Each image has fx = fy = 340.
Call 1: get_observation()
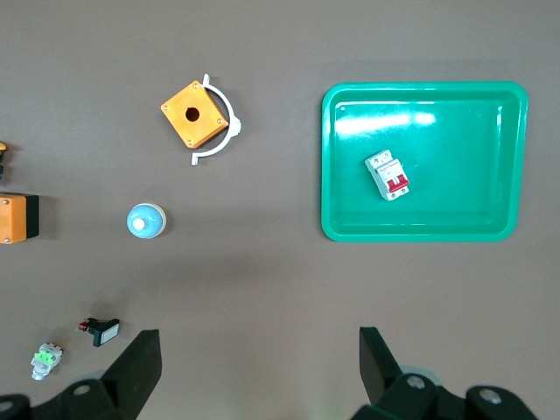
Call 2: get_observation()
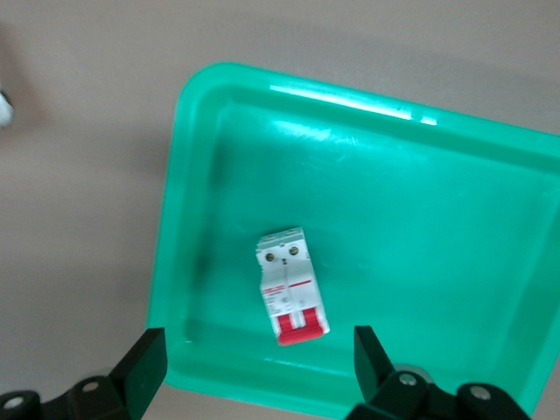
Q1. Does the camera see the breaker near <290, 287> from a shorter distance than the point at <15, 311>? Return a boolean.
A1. true

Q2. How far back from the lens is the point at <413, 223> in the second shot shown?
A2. 27.7 cm.

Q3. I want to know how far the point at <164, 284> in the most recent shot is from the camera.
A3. That's 26.4 cm.

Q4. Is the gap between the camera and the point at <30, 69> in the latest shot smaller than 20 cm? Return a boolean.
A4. false

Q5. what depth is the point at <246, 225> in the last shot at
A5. Its depth is about 28.0 cm.

